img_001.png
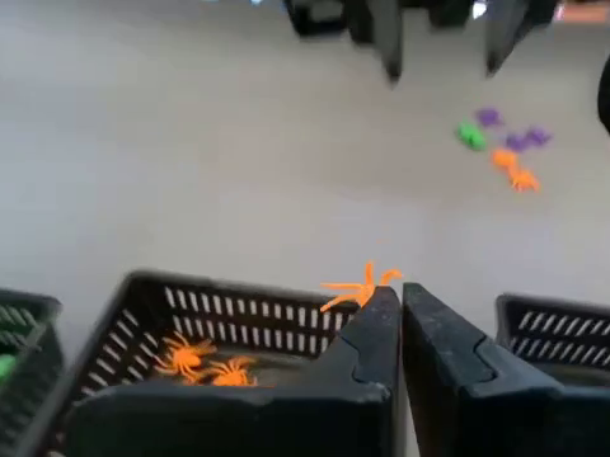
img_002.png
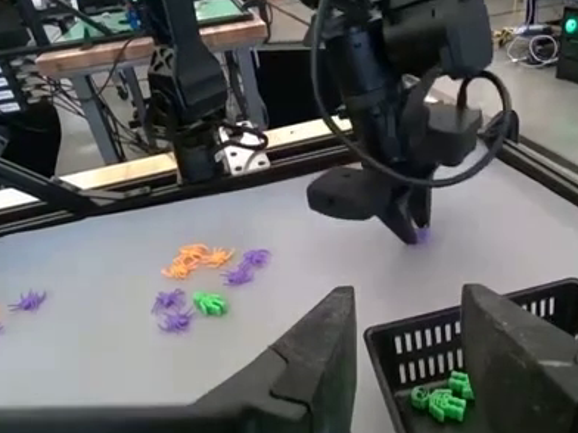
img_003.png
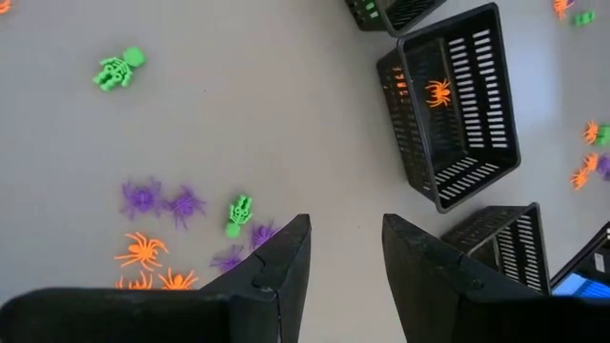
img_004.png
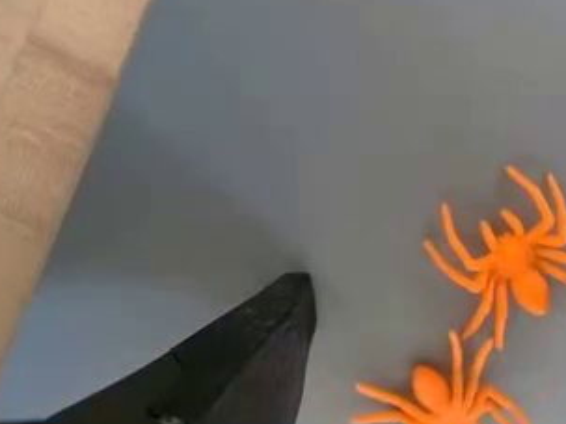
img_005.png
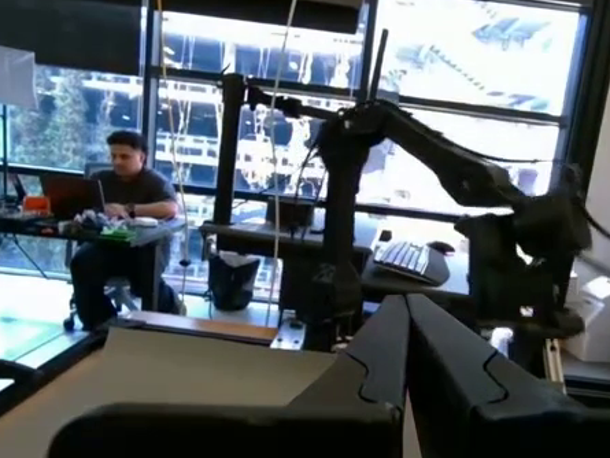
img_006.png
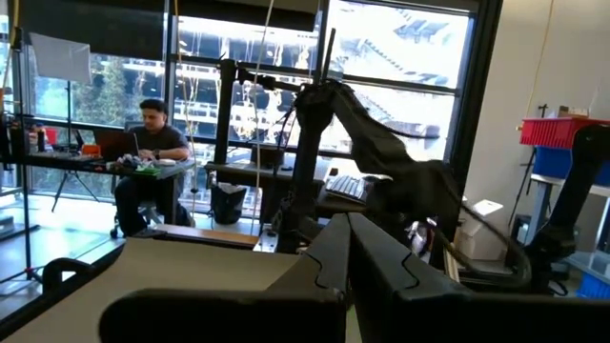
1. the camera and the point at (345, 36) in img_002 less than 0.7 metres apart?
Yep.
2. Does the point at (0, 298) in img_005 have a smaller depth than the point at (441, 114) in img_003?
Nope.
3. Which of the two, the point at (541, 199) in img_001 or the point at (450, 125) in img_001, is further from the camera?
point at (450, 125) in img_001
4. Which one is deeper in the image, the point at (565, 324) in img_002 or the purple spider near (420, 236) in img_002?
purple spider near (420, 236) in img_002
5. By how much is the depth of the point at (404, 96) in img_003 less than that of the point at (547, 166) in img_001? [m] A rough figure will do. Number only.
0.13
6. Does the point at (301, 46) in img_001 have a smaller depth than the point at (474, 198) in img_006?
Yep.
